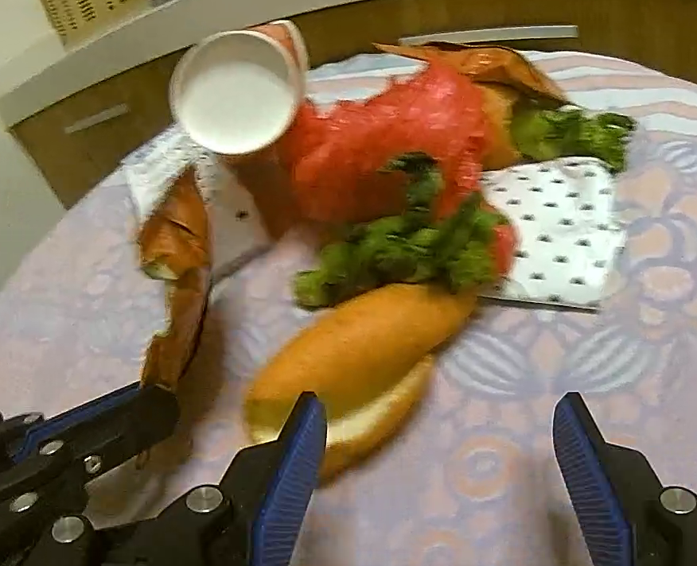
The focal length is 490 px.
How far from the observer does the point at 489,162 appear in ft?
0.670

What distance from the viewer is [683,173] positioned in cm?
18.6

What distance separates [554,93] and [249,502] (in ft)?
0.739

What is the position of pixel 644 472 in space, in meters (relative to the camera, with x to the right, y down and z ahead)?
(0.055, 0.037, 0.076)

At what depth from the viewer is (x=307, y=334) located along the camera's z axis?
15.3 cm

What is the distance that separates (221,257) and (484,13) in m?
0.280

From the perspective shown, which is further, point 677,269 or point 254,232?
point 254,232

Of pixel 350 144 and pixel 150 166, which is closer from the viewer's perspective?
pixel 350 144

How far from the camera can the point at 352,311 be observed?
15.5 cm

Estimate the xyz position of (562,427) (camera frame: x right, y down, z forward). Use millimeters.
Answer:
(49, 34, 104)

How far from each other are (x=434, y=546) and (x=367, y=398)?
5.0cm

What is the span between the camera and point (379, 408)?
14.8 cm

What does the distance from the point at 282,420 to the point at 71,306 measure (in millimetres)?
196

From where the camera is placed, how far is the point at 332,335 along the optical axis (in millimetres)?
150

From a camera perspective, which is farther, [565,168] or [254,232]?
[254,232]

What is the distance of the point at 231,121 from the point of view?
0.189 m

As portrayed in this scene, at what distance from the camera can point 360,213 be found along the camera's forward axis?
185 millimetres

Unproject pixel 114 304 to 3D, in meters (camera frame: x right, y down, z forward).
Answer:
(-0.134, 0.011, 0.256)

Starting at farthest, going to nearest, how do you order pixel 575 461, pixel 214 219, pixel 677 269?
pixel 214 219
pixel 677 269
pixel 575 461

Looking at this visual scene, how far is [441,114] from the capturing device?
0.540ft

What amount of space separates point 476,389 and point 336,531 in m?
0.067

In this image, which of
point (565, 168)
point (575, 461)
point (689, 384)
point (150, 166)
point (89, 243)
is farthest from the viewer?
point (89, 243)

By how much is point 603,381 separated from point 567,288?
0.121 feet
